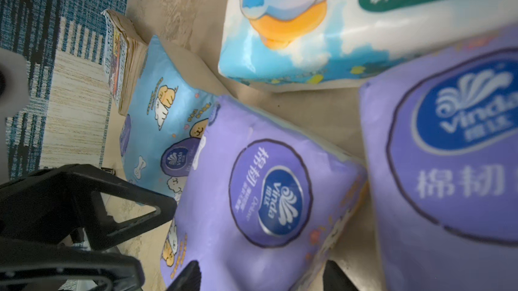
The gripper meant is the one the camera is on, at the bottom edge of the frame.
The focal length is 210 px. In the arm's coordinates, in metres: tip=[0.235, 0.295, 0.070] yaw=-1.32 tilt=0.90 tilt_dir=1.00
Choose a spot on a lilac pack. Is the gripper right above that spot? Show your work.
Lilac pack: at (458, 111)
Where the gripper would land: (267, 273)
Gap right in the picture ≈ 0.071 m
Gap up in the picture ≈ 0.056 m
Picture right, in the arm's axes = (cos(yaw), sin(yaw)) = (cos(-1.32), sin(-1.32)) = (0.248, -0.969)
Picture up, in the arm's axes = (-sin(yaw), cos(yaw)) = (0.969, 0.248)
Move = gap right * picture right + gap up * picture up = 0.071 * (0.248, -0.969) + 0.056 * (0.969, 0.248) = (0.072, -0.055) m
Target = tip + move = (0.235, 0.295) + (0.072, -0.055) = (0.307, 0.240) m
Length of the move = sqrt(0.072^2 + (-0.055)^2) = 0.091 m
Lined up (within 0.02 m)? 0.091 >= 0.02, so no
